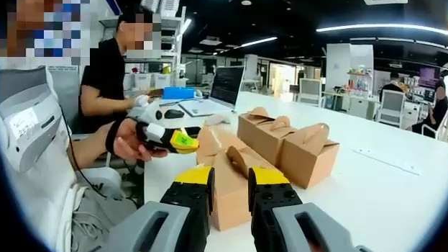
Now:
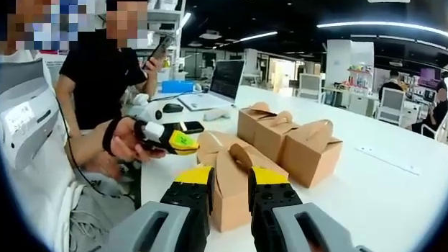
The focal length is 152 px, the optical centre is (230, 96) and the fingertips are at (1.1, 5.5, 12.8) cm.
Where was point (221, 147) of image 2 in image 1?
[219, 149]
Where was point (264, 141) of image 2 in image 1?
[263, 144]
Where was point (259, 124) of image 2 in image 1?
[258, 129]
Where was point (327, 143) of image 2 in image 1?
[323, 146]
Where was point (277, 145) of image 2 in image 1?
[275, 148]
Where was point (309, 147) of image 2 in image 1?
[305, 150]
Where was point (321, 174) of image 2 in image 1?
[317, 176]
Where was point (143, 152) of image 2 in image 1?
[146, 152]
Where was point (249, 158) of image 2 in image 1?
[244, 161]
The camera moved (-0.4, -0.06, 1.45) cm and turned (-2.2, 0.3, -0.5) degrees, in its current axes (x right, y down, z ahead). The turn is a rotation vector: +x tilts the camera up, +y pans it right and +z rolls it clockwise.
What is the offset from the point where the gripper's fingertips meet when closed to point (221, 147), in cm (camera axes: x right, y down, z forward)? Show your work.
Match in image 1: (219, 149)
Lens distortion: small
Without the rotation = (219, 149) rotated by (2.2, -0.3, 0.5) degrees = (218, 142)
Parallax in y = 142 − 147 = -5 px, too small to triangulate
Depth by eye ≈ 23.5 cm
Right of the camera ≈ -1.6 cm
Down from the camera ≈ 8.2 cm
Offset = (right, down, depth) − fingertips = (-1.6, 8.2, 23.5) − (1.1, 5.5, 12.8) = (-2.7, 2.7, 10.7) cm
Would closing now pinch that exact spot? no
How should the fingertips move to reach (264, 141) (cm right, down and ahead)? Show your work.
Match in image 1: (263, 144)
Lens distortion: small
Without the rotation = (263, 144) rotated by (2.2, -0.3, 0.5) degrees = (261, 138)
Parallax in x = 261 − 264 = -3 px, too small to triangulate
Depth by eye ≈ 34.4 cm
Right of the camera ≈ 8.1 cm
Down from the camera ≈ 10.6 cm
Offset = (right, down, depth) − fingertips = (8.1, 10.6, 34.4) − (1.1, 5.5, 12.8) = (7.0, 5.1, 21.6) cm
Would closing now pinch that exact spot? no
